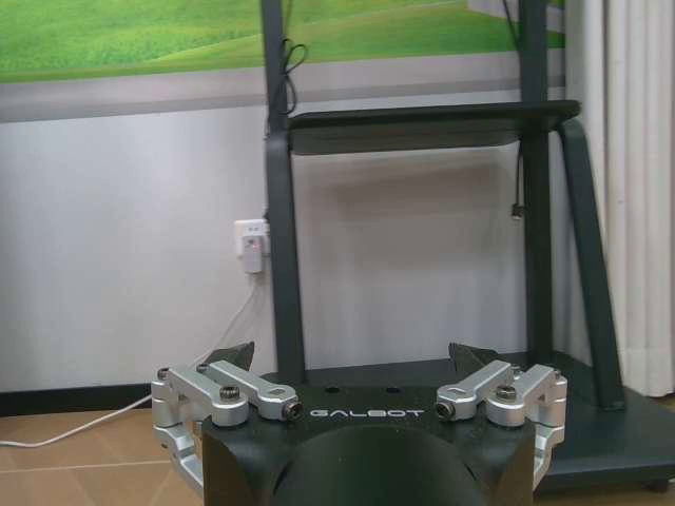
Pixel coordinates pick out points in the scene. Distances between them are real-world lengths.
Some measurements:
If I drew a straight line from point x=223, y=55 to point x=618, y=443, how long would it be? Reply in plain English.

That's roughly 40.5 in.

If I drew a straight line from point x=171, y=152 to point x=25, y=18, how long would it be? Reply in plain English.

The distance is about 16.7 in.

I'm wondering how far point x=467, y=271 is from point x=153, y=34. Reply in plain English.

I'd say 35.4 in.

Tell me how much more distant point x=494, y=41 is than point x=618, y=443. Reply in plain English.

Something like 13.4 in.

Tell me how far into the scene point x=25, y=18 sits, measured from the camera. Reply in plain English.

The depth is 35.8 in.

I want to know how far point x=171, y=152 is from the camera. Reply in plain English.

Roughly 37.0 in.

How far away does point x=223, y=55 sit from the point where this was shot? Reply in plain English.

Roughly 36.3 in.

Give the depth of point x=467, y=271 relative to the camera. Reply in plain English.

It's about 38.5 in away.

